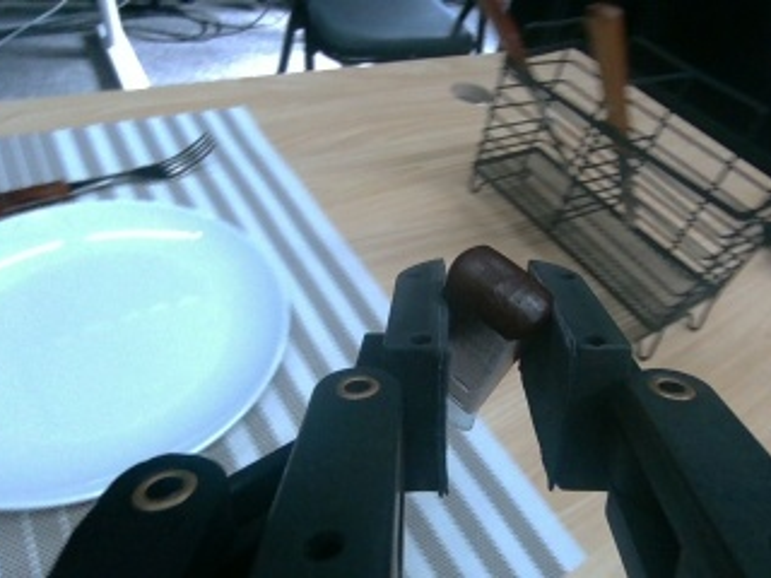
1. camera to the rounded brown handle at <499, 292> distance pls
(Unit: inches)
3.6
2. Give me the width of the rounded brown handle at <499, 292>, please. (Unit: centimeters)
1.1
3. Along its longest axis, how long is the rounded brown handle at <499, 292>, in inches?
0.7
